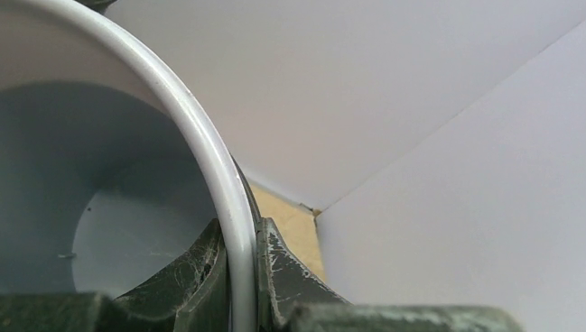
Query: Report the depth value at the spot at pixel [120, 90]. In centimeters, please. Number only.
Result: 16.7
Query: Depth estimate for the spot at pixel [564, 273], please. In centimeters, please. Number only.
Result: 52.6
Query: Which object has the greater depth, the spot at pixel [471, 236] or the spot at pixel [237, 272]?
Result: spot at pixel [471, 236]
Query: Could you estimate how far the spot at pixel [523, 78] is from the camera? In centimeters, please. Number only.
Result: 68.1
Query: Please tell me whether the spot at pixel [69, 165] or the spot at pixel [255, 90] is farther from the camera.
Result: spot at pixel [255, 90]
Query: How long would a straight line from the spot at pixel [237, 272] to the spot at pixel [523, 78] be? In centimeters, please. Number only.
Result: 72.6
